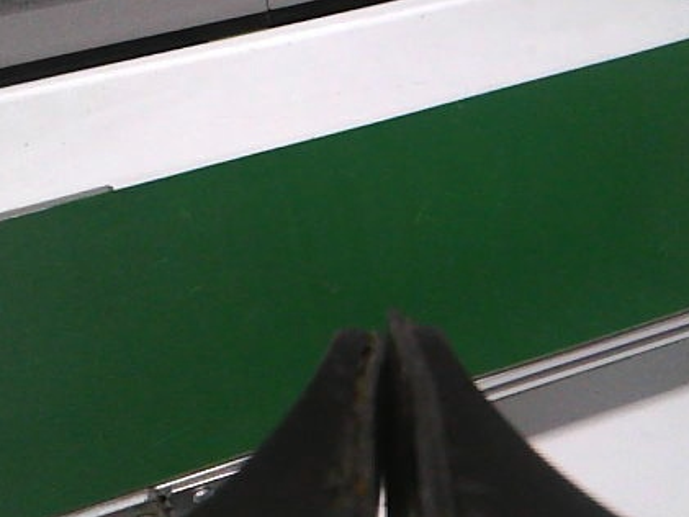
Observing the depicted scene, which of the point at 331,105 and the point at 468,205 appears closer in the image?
the point at 468,205

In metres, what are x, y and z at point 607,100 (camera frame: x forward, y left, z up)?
(0.394, -0.132, 0.079)

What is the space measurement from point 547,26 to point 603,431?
0.288m

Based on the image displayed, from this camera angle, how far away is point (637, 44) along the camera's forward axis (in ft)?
1.691

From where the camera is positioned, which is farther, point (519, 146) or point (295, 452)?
point (519, 146)

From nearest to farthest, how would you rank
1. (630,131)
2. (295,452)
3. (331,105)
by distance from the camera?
(295,452), (630,131), (331,105)

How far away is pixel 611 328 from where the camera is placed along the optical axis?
1.053 ft

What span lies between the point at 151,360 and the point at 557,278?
0.171m

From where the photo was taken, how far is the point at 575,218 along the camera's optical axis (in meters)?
0.353

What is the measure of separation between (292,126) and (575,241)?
216mm

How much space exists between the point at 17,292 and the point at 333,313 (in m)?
0.139

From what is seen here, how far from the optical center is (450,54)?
52.6 cm

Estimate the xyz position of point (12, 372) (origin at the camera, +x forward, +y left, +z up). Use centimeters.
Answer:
(33.6, 13.3, -4.5)

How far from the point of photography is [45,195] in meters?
0.483

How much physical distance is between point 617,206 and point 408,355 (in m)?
0.274

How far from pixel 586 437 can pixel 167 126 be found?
31.0 cm

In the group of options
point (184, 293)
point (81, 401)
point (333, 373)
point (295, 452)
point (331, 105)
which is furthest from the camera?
point (331, 105)

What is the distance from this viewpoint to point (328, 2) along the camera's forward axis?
56.3 cm

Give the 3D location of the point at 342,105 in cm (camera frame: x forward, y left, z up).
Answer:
(50.6, 0.1, 9.8)

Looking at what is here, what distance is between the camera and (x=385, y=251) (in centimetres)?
35.4

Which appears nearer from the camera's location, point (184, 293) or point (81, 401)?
point (81, 401)

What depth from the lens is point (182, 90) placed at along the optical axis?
0.527 metres

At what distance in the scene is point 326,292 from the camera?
0.345m
